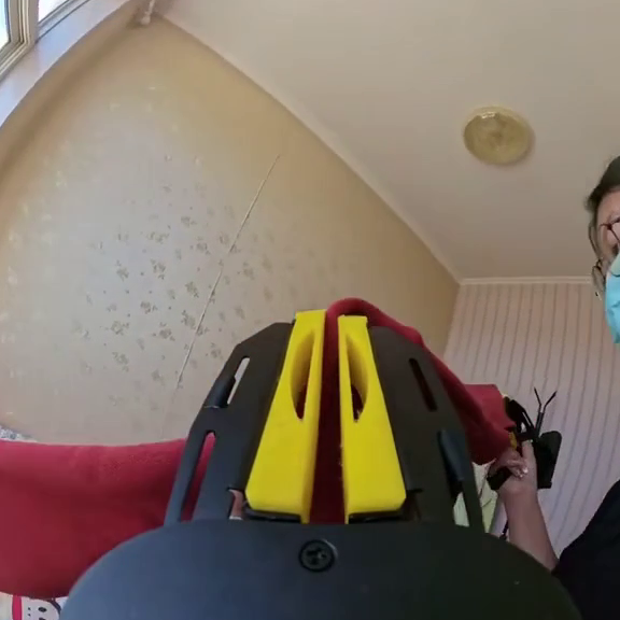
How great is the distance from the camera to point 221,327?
4.892 feet

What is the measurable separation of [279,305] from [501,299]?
6.955ft

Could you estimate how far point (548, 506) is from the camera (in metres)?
1.480

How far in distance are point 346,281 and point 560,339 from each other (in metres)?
1.866

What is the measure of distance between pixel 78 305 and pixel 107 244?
0.287m

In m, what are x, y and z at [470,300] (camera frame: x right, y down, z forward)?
(1.566, -0.097, 2.705)

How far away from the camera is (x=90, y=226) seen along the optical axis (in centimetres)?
110.5

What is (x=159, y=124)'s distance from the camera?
1217 millimetres

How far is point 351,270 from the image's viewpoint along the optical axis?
1.968m

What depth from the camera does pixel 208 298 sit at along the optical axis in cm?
144.7

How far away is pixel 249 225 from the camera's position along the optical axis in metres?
1.544

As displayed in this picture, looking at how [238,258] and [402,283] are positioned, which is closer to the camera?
[238,258]

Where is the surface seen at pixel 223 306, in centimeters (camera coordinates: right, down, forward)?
(-43.5, -2.0, 149.3)

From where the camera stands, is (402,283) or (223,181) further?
(402,283)

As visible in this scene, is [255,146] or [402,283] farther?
[402,283]

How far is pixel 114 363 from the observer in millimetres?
1195

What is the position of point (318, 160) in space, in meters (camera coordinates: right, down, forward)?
(0.040, -0.922, 1.756)

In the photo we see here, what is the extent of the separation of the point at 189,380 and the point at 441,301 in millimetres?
2250

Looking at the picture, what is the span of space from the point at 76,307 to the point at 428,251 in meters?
2.514

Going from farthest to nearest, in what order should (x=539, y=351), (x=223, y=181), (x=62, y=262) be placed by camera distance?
(x=539, y=351), (x=223, y=181), (x=62, y=262)

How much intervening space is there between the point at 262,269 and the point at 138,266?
0.630 m

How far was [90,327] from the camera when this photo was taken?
1131 millimetres

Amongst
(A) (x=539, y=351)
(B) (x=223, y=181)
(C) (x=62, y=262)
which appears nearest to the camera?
(C) (x=62, y=262)
